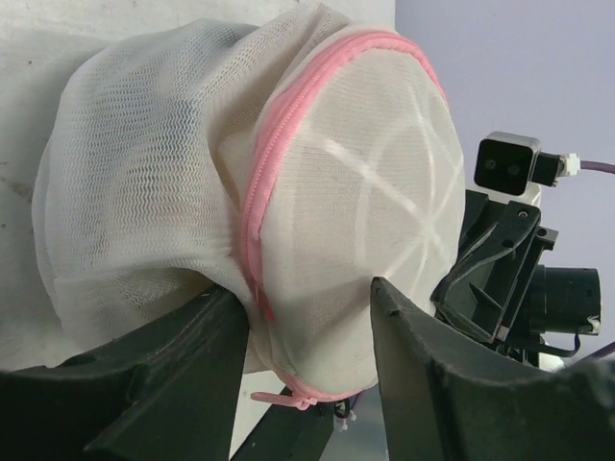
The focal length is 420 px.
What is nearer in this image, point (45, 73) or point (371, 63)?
point (371, 63)

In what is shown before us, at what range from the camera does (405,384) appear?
0.260 ft

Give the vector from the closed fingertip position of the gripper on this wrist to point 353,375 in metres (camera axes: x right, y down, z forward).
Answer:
(0.017, 0.036, 0.006)

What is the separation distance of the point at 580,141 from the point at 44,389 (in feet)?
2.381

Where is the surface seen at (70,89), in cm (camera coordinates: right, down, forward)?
(-7.0, -4.2, 12.5)

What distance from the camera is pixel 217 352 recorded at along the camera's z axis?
0.104m

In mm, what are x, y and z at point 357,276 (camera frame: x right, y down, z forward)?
(17, 16, 142)

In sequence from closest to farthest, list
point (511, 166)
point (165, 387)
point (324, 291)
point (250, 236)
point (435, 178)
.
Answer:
point (165, 387)
point (250, 236)
point (324, 291)
point (435, 178)
point (511, 166)

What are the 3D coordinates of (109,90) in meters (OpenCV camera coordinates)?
(-0.055, -0.039, 0.118)

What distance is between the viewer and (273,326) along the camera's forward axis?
0.127 meters

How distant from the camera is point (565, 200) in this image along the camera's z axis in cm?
63.3

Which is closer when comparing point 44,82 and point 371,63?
point 371,63

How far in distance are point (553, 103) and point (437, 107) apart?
1.864 feet

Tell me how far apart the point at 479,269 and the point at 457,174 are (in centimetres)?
11.4

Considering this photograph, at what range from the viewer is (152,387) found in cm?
6.7

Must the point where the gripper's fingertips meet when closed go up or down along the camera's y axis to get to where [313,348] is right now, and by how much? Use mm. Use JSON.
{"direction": "down", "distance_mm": 20}

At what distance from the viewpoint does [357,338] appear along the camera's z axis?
0.151 metres

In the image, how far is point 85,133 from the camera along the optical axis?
0.116m

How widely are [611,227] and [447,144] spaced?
0.611 meters

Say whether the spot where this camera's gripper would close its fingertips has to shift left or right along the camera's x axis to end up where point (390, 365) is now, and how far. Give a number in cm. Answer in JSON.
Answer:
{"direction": "right", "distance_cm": 2.0}

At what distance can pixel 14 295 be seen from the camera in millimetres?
148

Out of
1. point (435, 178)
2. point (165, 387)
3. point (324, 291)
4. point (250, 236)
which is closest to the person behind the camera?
point (165, 387)

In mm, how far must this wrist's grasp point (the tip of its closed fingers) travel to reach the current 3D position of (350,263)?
20

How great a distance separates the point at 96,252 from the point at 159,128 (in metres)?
0.037

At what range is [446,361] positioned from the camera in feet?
0.235

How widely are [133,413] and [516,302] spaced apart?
0.289 metres

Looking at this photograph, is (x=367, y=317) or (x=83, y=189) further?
(x=367, y=317)
